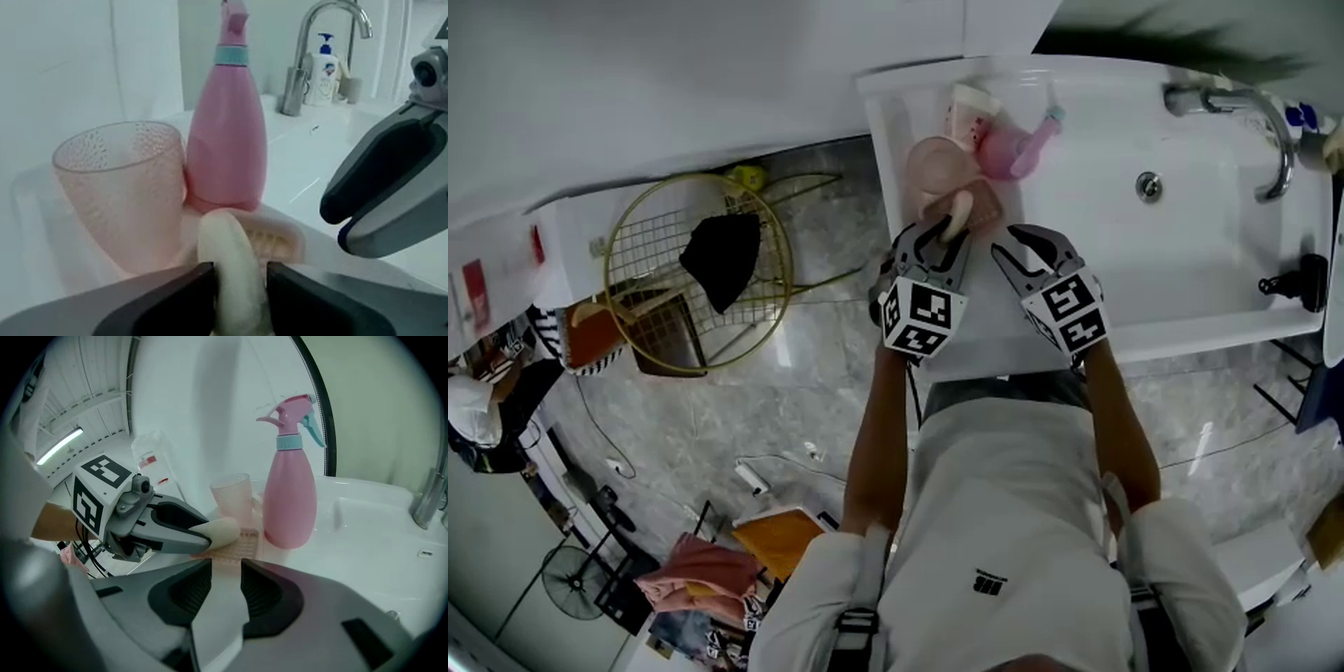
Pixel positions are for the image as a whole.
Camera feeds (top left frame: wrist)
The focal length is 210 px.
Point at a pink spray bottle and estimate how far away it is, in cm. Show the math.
Location: (226, 133)
Edge pixels: (197, 105), (261, 105)
Size in pixels = 261 - 197 = 64 px
Real size: about 5.4 cm
Depth = focal length * real size / size in pixels = 210 * 5.4 / 64 = 17.7 cm
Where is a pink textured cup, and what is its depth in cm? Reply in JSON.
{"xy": [120, 182], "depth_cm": 9.1}
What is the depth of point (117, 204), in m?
0.09
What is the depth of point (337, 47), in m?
1.08
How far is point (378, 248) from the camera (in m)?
0.10
